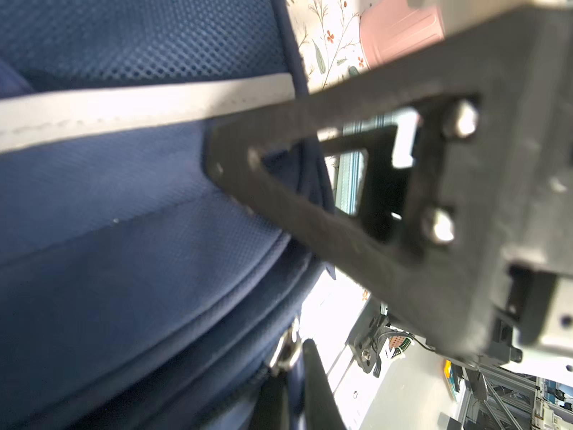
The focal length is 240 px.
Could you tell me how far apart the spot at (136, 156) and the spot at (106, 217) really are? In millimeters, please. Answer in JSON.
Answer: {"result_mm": 16}
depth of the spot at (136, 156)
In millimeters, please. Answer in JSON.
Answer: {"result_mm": 62}
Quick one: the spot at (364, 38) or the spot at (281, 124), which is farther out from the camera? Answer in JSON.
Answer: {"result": "spot at (364, 38)"}
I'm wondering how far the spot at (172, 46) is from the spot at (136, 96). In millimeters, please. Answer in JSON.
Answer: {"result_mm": 17}
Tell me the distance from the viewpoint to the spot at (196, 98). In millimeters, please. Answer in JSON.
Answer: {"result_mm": 69}
